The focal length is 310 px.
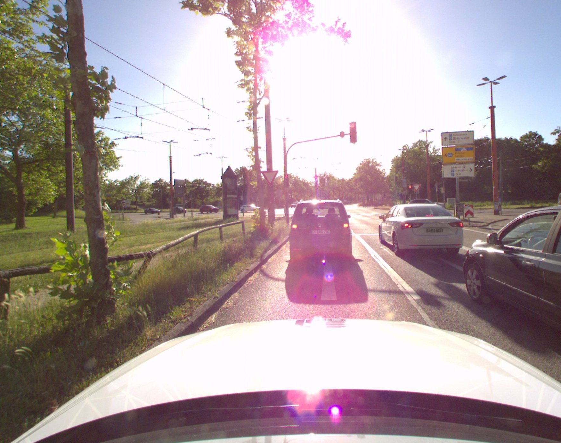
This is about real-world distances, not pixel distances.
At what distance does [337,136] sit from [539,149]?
208ft

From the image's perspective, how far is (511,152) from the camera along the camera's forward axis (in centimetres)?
5490

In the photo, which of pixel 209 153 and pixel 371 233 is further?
pixel 209 153

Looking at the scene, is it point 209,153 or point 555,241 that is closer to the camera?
point 555,241

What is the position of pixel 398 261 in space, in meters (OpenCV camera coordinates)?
(3.05, 1.03, 7.75)

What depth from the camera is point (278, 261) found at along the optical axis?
8.29 m

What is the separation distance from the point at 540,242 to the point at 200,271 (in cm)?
563

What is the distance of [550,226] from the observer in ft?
10.0

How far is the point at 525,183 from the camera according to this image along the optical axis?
188 ft

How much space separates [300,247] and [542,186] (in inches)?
2766

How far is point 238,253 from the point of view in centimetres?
869

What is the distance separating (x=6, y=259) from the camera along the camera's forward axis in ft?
30.5

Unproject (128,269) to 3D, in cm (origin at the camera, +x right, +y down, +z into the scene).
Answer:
(-181, 56, 405)

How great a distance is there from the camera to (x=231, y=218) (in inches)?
1071

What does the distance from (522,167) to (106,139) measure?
66.3m

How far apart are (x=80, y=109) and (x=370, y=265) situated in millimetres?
6233

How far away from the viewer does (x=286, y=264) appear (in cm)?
795

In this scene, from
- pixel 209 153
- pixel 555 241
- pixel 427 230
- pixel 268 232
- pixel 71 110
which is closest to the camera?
pixel 555 241

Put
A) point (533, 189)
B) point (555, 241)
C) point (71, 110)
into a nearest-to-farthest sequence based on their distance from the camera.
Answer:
point (555, 241) < point (71, 110) < point (533, 189)

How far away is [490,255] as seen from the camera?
3.94 meters

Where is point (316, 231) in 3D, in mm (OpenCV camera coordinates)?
(973, 265, 8143)

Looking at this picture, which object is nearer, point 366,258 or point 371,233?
point 366,258

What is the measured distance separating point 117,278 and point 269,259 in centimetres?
472
